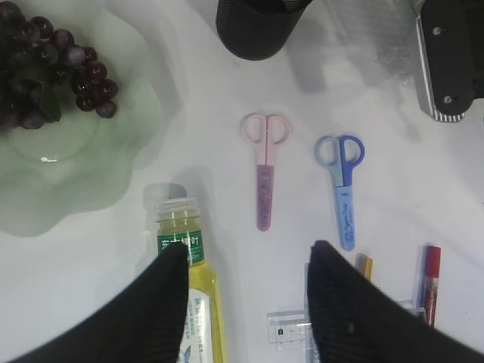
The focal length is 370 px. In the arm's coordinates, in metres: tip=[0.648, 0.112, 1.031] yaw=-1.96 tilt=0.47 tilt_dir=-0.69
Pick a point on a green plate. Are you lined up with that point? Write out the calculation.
Green plate: at (69, 166)
Going straight down, the gripper lands at: (208, 220)
Offset right in the image ~ -0.134 m
Offset up in the image ~ 0.053 m
Image right, in the arm's axes = (cos(yaw), sin(yaw)) = (cos(-1.96), sin(-1.96)) = (-0.379, -0.925)
Image up, in the arm's axes = (-sin(yaw), cos(yaw)) = (0.925, -0.379)
Move = offset right * image right + offset up * image up = -0.134 * (-0.379, -0.925) + 0.053 * (0.925, -0.379) = (0.100, 0.104) m
New position = tip + move = (0.648, 0.112) + (0.100, 0.104) = (0.748, 0.216) m
Length of the move = sqrt(0.100**2 + 0.104**2) = 0.144 m
Lined up (within 0.02 m)? 0.144 >= 0.02, so no
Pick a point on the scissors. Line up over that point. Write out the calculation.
Scissors: at (342, 166)
Going straight down, the gripper lands at: (208, 220)
Offset right in the image ~ 0.142 m
Offset up in the image ~ 0.058 m
Image right, in the arm's axes = (cos(yaw), sin(yaw)) = (cos(-1.96), sin(-1.96)) = (-0.379, -0.925)
Image up, in the arm's axes = (-sin(yaw), cos(yaw)) = (0.925, -0.379)
Move = offset right * image right + offset up * image up = 0.142 * (-0.379, -0.925) + 0.058 * (0.925, -0.379) = (0.000, -0.153) m
New position = tip + move = (0.648, 0.112) + (0.000, -0.153) = (0.648, -0.041) m
Length of the move = sqrt(0.000**2 + (-0.153)**2) = 0.153 m
Lined up before the move (within 0.02 m)? 0.153 >= 0.02, so no
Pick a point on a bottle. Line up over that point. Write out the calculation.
Bottle: at (202, 345)
Going straight down, the gripper lands at: (208, 220)
Offset right in the image ~ -0.006 m
Offset up in the image ~ -0.099 m
Image right, in the arm's axes = (cos(yaw), sin(yaw)) = (cos(-1.96), sin(-1.96)) = (-0.379, -0.925)
Image up, in the arm's axes = (-sin(yaw), cos(yaw)) = (0.925, -0.379)
Move = offset right * image right + offset up * image up = -0.006 * (-0.379, -0.925) + (-0.099) * (0.925, -0.379) = (-0.089, 0.043) m
New position = tip + move = (0.648, 0.112) + (-0.089, 0.043) = (0.559, 0.155) m
Length of the move = sqrt((-0.089)**2 + 0.043**2) = 0.099 m
Lined up before the move (within 0.02 m)? 0.099 >= 0.02, so no
